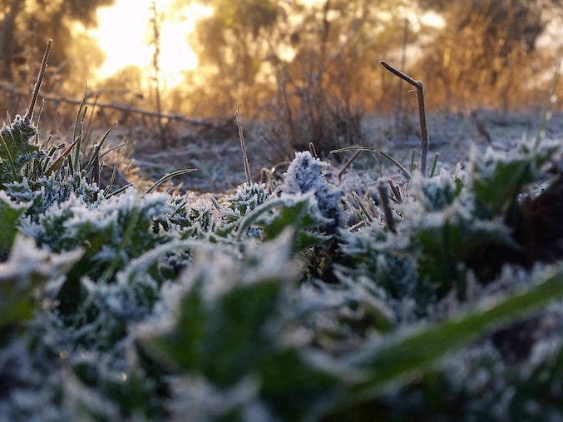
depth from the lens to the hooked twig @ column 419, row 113 36 cm
